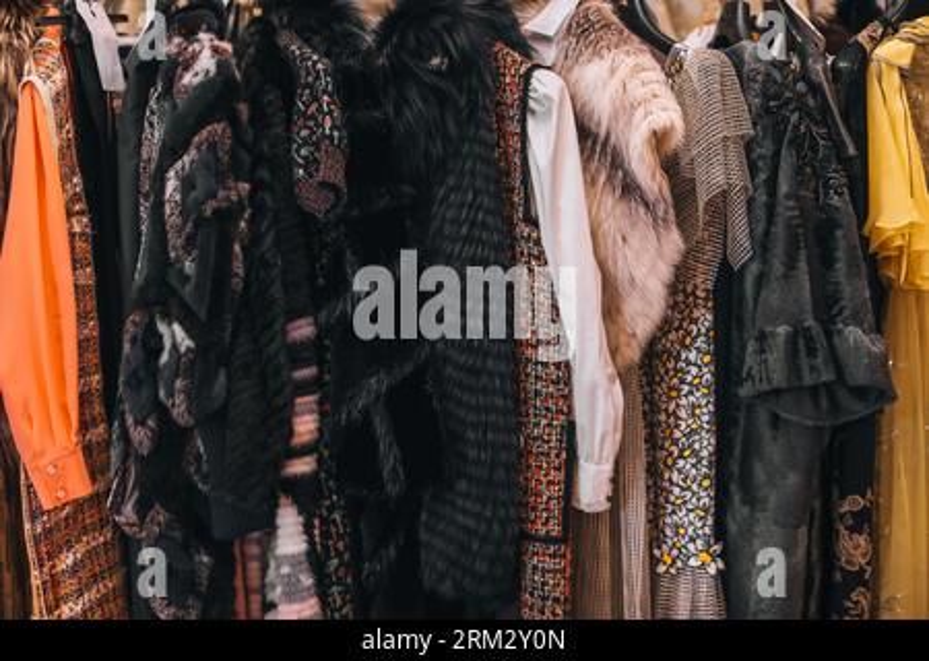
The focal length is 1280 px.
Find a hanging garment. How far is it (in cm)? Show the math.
Position in the image: (859, 432)
Edges: (851, 618), (855, 3)
Size in pixels = sqrt((855 - 851)**2 + (618 - 3)**2) = 615 px
Physical size ~ 89.1 cm
Depth = focal length * physical size / size in pixels = 1280 * 89.1 / 615 = 185.4 cm
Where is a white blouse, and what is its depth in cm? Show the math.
Position in the image: (577, 288)
Edges: (543, 69), (605, 507)
Size in pixels = sqrt((605 - 543)**2 + (507 - 69)**2) = 442 px
Physical size ~ 59.6 cm
Depth = focal length * physical size / size in pixels = 1280 * 59.6 / 442 = 172.6 cm
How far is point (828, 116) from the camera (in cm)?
179.0
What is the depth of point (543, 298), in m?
1.746
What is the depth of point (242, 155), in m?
1.661
